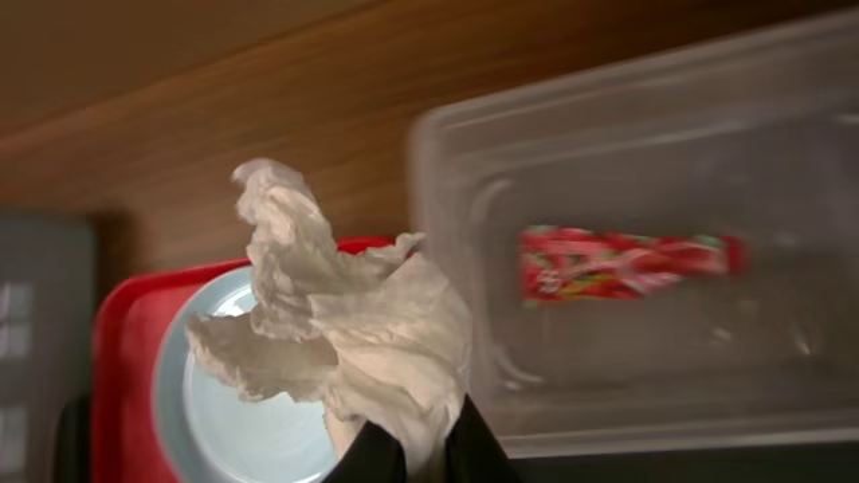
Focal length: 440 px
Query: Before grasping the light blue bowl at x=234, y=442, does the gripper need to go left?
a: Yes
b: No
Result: a
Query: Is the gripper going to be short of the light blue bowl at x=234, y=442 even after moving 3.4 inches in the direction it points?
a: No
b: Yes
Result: b
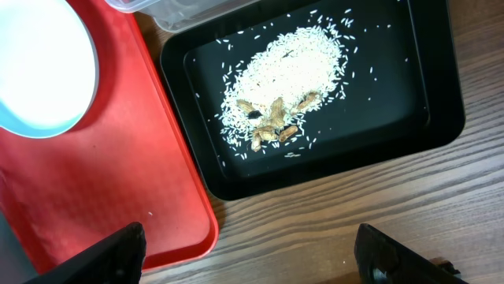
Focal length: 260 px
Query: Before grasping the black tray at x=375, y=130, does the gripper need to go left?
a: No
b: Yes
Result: a
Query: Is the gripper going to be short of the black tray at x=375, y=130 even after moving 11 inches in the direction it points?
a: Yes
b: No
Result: b
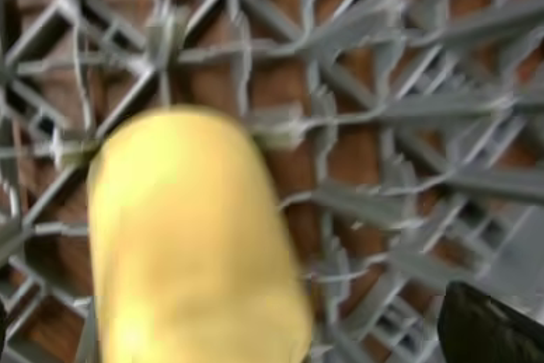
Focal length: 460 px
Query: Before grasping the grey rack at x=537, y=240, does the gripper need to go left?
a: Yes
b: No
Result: b
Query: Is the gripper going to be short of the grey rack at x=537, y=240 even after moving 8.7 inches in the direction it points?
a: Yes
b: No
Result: b
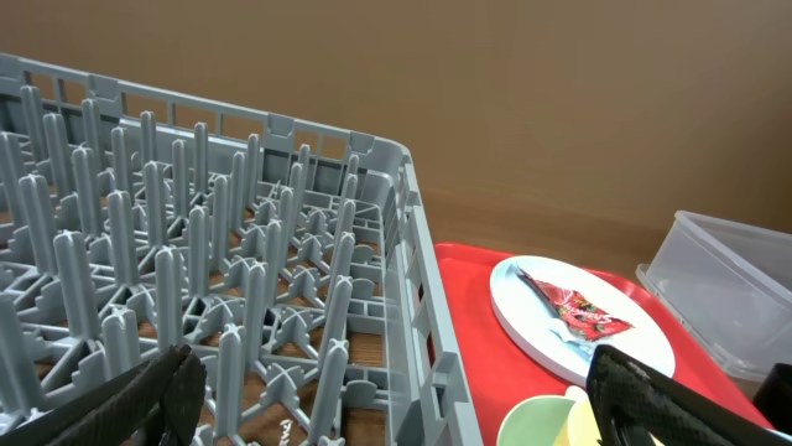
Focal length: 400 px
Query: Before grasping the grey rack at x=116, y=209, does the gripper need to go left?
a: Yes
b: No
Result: a
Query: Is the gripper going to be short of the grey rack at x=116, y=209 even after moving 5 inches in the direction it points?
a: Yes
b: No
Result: a
